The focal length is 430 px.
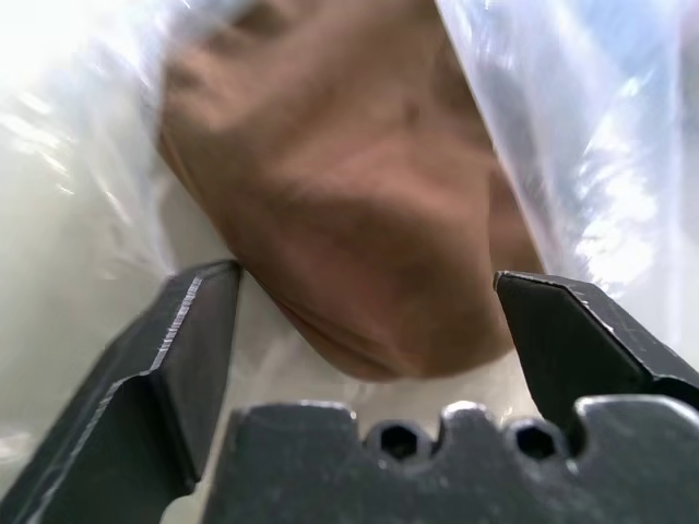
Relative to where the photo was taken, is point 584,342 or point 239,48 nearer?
point 584,342

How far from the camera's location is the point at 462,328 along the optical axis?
0.370ft

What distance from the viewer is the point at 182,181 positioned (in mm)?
103

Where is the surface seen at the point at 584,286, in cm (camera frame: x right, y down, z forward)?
(4.6, 0.4, 8.0)

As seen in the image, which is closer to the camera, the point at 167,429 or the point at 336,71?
the point at 167,429

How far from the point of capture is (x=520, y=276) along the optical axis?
9.4 centimetres

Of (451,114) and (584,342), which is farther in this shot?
(451,114)

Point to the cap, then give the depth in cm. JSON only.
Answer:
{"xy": [350, 195], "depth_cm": 9.9}

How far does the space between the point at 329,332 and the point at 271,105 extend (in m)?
0.056

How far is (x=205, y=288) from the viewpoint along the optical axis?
7.9cm

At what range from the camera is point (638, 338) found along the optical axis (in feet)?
0.216

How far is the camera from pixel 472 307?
0.110 meters

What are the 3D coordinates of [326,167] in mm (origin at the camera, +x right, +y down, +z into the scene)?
(-4, -22, 100)

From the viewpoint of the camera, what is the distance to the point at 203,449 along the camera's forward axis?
0.072 meters

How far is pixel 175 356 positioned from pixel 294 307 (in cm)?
4.3

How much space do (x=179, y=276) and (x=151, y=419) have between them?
2.8 cm

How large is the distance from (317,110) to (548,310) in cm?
6.9

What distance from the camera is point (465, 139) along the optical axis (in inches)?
5.03
